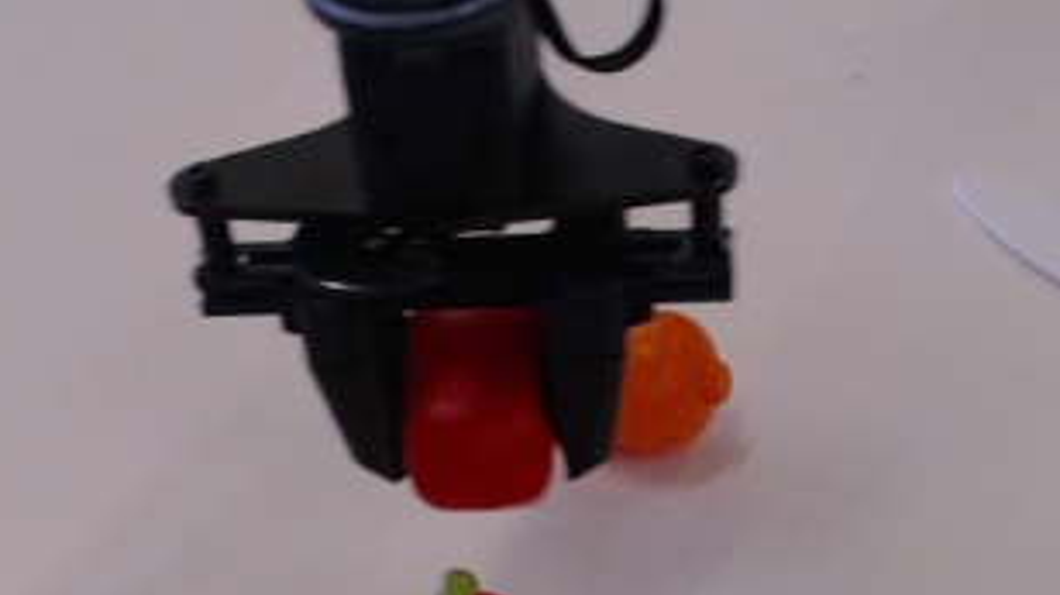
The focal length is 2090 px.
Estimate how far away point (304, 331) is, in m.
0.390
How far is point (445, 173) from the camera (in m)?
0.365
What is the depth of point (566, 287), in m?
0.383
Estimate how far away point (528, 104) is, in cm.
37.2
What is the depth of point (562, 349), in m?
0.390
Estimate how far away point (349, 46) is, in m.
0.347
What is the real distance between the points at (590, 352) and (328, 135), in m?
0.063
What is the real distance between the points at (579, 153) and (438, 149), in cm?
3.1
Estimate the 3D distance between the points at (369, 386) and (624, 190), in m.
0.065
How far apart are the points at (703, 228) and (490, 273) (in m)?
0.041
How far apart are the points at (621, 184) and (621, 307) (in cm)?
2.3
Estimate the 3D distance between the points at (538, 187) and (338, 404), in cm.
6.1
